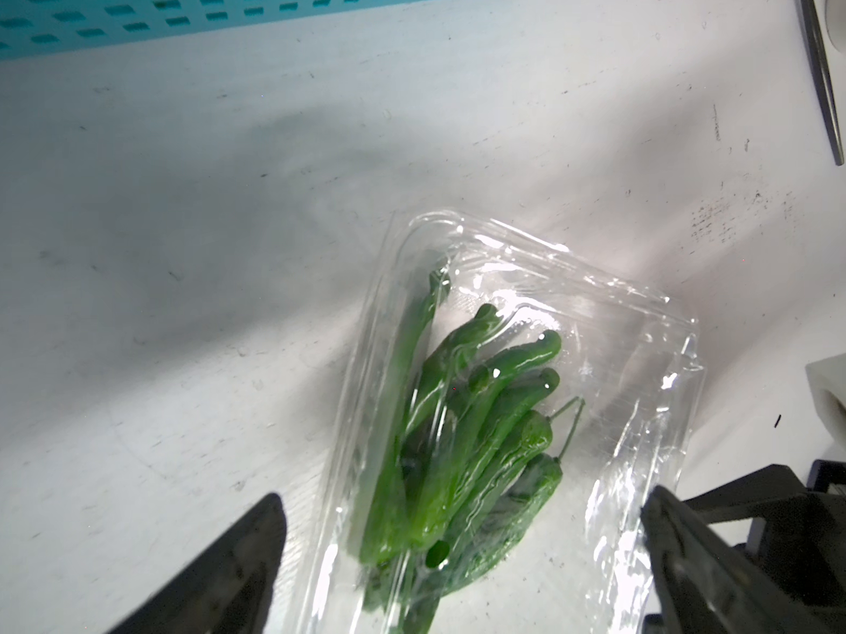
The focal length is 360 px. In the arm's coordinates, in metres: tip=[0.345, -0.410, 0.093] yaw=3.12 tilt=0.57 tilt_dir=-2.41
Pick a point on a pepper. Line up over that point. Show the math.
Pepper: pixel (458, 426)
Where the gripper would land: (410, 441)
Gap right in the image ≈ 0.017 m
Gap up in the image ≈ 0.004 m
Image right, in the arm's axes = (cos(yaw), sin(yaw)) = (cos(3.12), sin(3.12)) = (-1.000, 0.022)
Image up, in the arm's axes = (-sin(yaw), cos(yaw)) = (-0.022, -1.000)
Move = gap right × image right + gap up × image up = 0.017 × (-1.000, 0.022) + 0.004 × (-0.022, -1.000) = (-0.017, -0.004) m
Target = tip + move = (0.345, -0.410) + (-0.017, -0.004) = (0.328, -0.414) m
Distance to move = √((-0.017)² + (-0.004)²) = 0.017 m
Lined up before moving (within 0.02 m)? 0.017 < 0.02, so yes
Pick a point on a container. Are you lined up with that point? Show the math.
Container: pixel (569, 581)
Where the gripper would land: (410, 441)
Gap right in the image ≈ 0.107 m
Gap up in the image ≈ -0.117 m
Image right, in the arm's axes = (cos(yaw), sin(yaw)) = (cos(3.12), sin(3.12)) = (-1.000, 0.022)
Image up, in the arm's axes = (-sin(yaw), cos(yaw)) = (-0.022, -1.000)
Move = gap right × image right + gap up × image up = 0.107 × (-1.000, 0.022) + (-0.117) × (-0.022, -1.000) = (-0.104, 0.119) m
Target = tip + move = (0.345, -0.410) + (-0.104, 0.119) = (0.241, -0.291) m
Distance to move = √((-0.104)² + 0.119²) = 0.158 m
Lined up (within 0.02 m)? 0.158 ≥ 0.02, so no
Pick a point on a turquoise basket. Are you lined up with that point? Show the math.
Turquoise basket: pixel (52, 15)
Where the gripper would land: (410, 441)
Gap right in the image ≈ -0.090 m
Gap up in the image ≈ 0.119 m
Image right, in the arm's axes = (cos(yaw), sin(yaw)) = (cos(3.12), sin(3.12)) = (-1.000, 0.022)
Image up, in the arm's axes = (-sin(yaw), cos(yaw)) = (-0.022, -1.000)
Move = gap right × image right + gap up × image up = -0.090 × (-1.000, 0.022) + 0.119 × (-0.022, -1.000) = (0.087, -0.121) m
Target = tip + move = (0.345, -0.410) + (0.087, -0.121) = (0.432, -0.531) m
Distance to move = √(0.087² + (-0.121)²) = 0.149 m
Lined up (within 0.02 m)? 0.149 ≥ 0.02, so no
